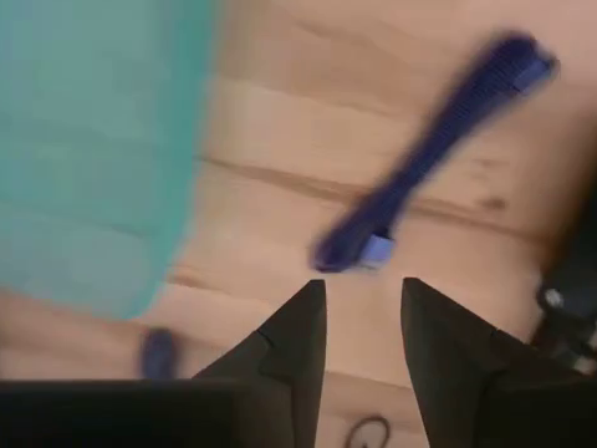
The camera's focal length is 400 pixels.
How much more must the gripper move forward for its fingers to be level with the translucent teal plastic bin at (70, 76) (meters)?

0.138 m more.

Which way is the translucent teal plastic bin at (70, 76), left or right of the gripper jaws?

I'd say left.

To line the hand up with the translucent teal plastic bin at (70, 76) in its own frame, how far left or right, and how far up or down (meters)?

You'd move 0.152 m left and 0.056 m up.

